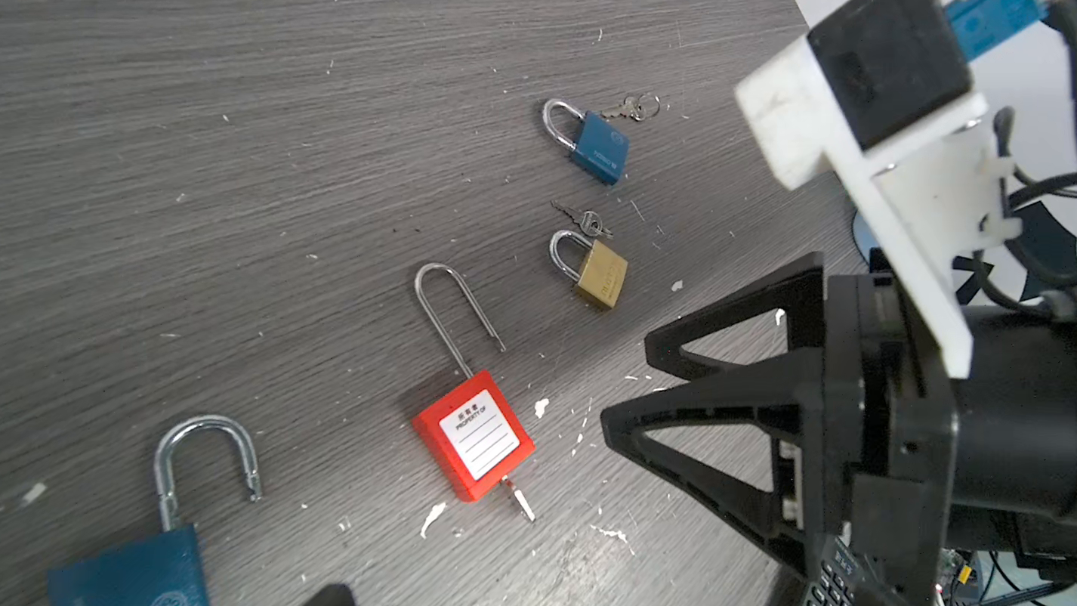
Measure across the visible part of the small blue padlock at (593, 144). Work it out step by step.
Real size ≈ 6.6 cm
Edges: (544, 105), (623, 167)
Size in pixels = √((623 - 544)² + (167 - 105)²) = 100 px
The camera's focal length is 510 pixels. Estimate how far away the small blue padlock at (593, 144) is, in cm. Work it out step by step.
Depth = focal length × real size / size in pixels = 510 × 6.6 / 100 = 33.7 cm
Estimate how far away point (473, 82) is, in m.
0.31
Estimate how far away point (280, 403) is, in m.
0.22
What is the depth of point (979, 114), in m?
0.11
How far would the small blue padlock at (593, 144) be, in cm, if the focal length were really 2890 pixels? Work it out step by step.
Depth = focal length × real size / size in pixels = 2890 × 6.6 / 100 = 190.7 cm
